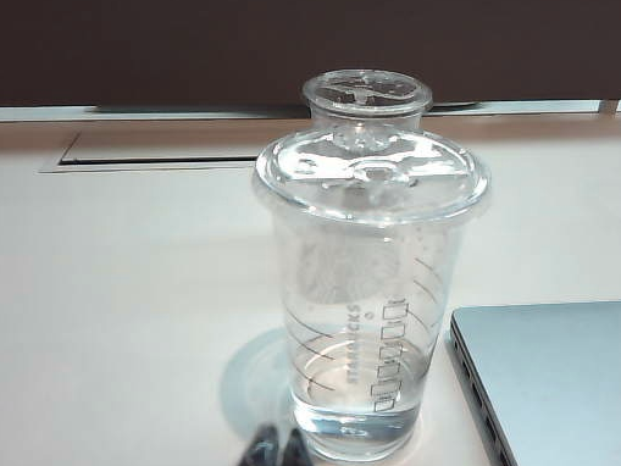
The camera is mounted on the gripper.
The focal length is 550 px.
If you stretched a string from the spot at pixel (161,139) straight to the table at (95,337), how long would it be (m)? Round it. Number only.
0.36
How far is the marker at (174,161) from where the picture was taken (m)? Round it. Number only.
Not found.
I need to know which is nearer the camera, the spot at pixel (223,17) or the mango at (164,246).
Not found.
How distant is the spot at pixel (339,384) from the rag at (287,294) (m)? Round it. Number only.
Rag not found.
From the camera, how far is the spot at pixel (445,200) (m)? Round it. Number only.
0.20
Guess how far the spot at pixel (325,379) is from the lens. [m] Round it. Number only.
0.24
